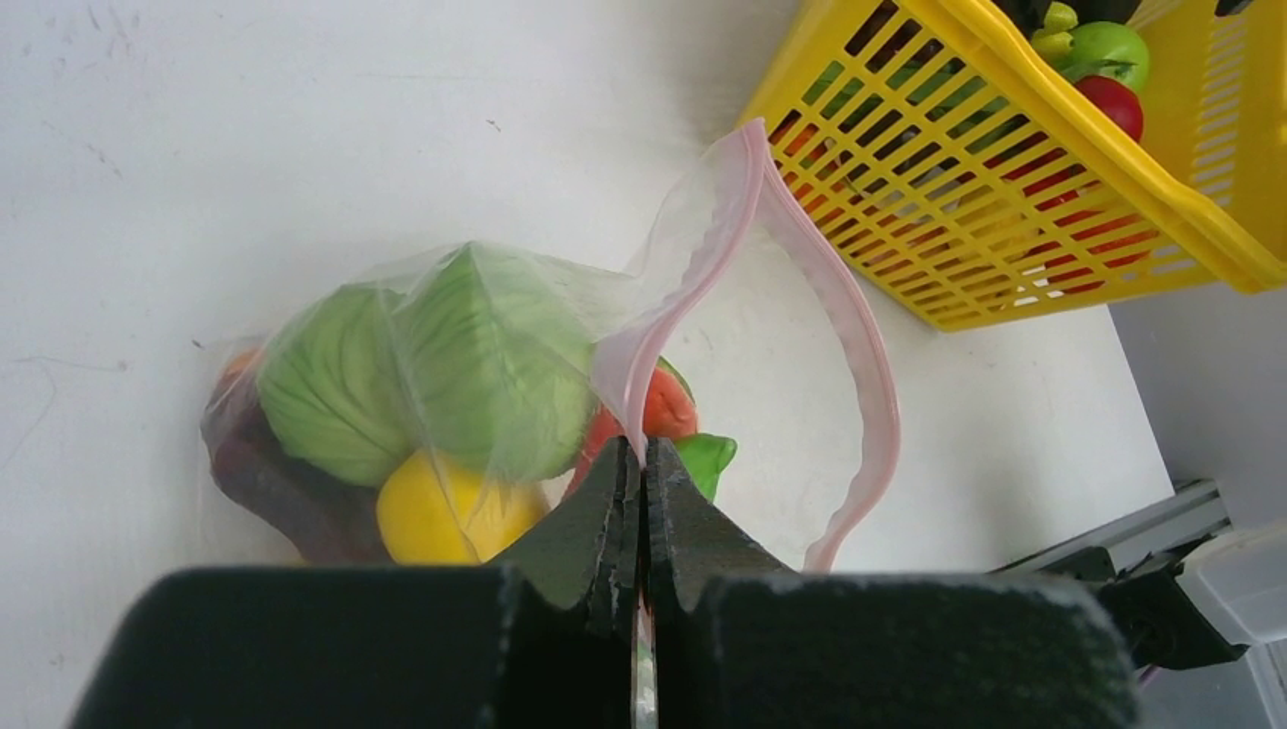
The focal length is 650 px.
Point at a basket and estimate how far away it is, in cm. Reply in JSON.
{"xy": [976, 189], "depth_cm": 40.0}
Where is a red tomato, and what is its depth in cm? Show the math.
Pixel: (1114, 90)
Opposite edges: (1089, 76), (1143, 125)
Apparent span = √((1143 - 1089)² + (125 - 76)²) = 73 px
True span ≈ 5.0 cm
Distance from the camera = focal length × true span / apparent span = 650 × 5.0 / 73 = 44.5 cm
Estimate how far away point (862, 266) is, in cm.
52.1
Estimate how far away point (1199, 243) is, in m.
0.35
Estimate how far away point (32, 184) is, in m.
0.36
